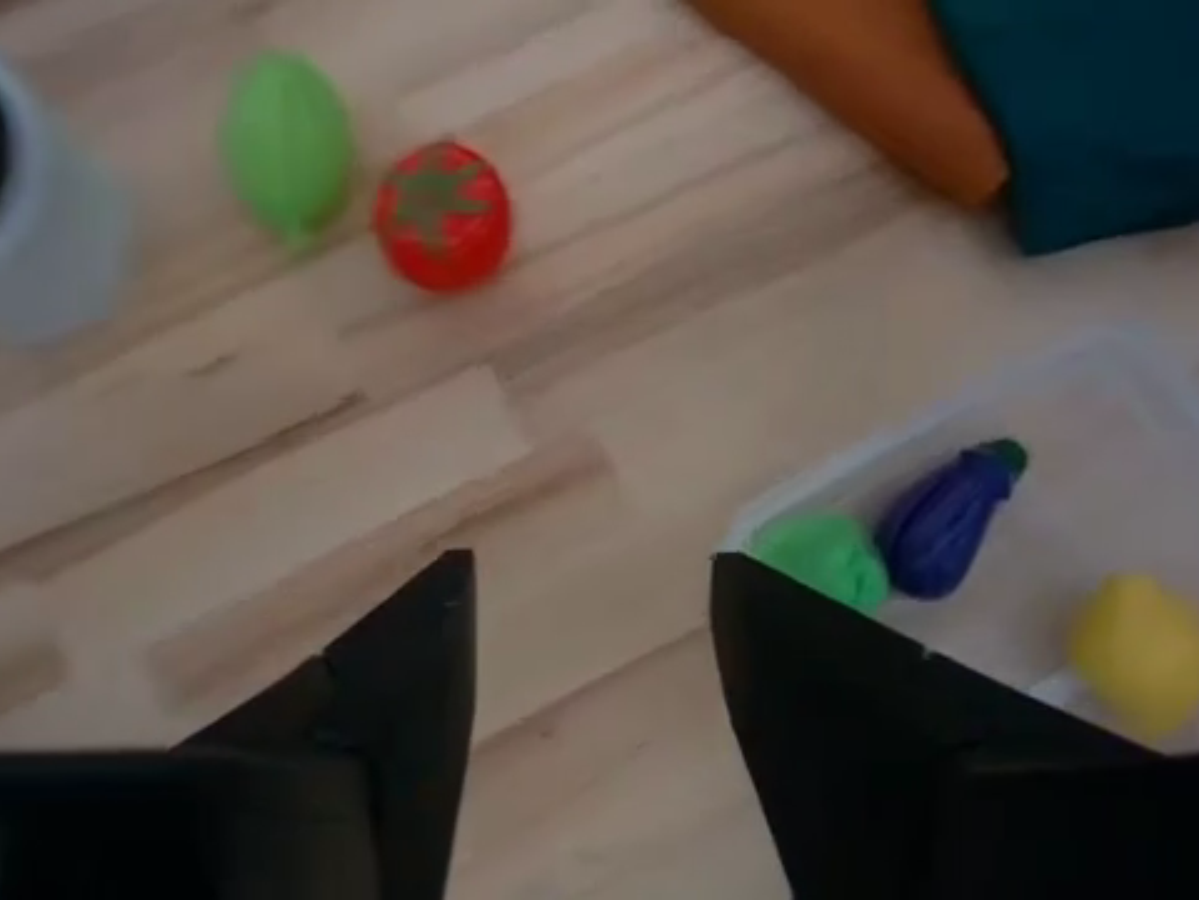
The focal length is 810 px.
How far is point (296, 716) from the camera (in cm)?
6.3
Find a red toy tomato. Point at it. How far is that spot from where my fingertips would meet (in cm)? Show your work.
Where the fingertips would meet: at (596, 598), depth ≈ 11.0 cm
Red toy tomato: at (443, 213), depth ≈ 29.4 cm
Forward = object depth - fingertip depth = 29.4 - 11.0 = 18.4 cm
Right of the fingertips ≈ -3.9 cm
Down from the fingertips ≈ -10.7 cm
Total distance = sqrt(forward^2 + right^2 + down^2) = sqrt(18.4^2 + (-3.9)^2 + (-10.7)^2) = 21.6 cm
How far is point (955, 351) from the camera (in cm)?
33.6
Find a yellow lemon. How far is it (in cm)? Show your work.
Pixel: (1142, 636)
Edge pixels: (1101, 697), (1193, 605)
Apparent span = sqrt((1193 - 1101)^2 + (697 - 605)^2) = 130 px
Real span ≈ 4.6 cm
Distance = focal length * real span / apparent span = 810 * 4.6 / 130 = 28.7 cm
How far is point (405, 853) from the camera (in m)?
0.070
